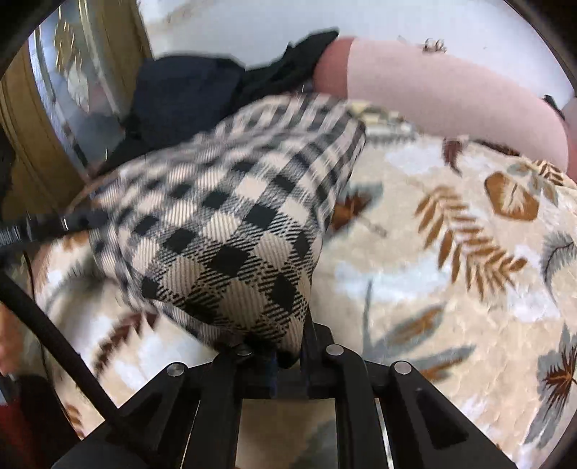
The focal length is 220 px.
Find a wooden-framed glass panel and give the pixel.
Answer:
[65,101]

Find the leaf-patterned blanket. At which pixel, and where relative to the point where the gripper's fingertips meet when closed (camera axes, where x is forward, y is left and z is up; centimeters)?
(450, 270), offset (3.1, -15.0, 1.6)

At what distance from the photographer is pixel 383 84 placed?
346 mm

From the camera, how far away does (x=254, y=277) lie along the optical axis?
0.294 feet

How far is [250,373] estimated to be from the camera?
71mm

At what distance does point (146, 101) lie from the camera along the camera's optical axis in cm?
35.0

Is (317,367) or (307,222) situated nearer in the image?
(317,367)

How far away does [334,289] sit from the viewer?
162mm

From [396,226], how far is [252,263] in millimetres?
162

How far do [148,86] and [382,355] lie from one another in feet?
2.08

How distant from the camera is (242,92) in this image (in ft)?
1.32

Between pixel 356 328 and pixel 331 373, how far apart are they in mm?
79

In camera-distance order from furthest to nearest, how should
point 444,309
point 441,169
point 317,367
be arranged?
1. point 441,169
2. point 444,309
3. point 317,367

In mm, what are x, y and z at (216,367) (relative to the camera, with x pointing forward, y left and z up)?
(67, 24, -41)

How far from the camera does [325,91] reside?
0.42 meters

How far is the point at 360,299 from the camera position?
0.15 m

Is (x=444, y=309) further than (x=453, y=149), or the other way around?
(x=453, y=149)

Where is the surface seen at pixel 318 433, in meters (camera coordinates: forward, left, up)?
(0.106, -0.022, -0.120)
